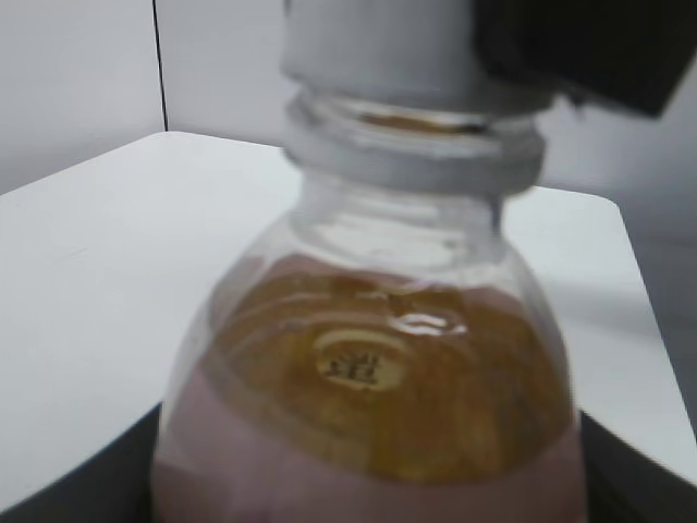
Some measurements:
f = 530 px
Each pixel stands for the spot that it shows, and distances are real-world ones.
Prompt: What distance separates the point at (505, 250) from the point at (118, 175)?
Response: 16.0 inches

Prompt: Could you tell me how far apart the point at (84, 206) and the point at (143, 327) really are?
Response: 8.4 inches

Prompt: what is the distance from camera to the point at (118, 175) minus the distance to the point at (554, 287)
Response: 6.4 inches

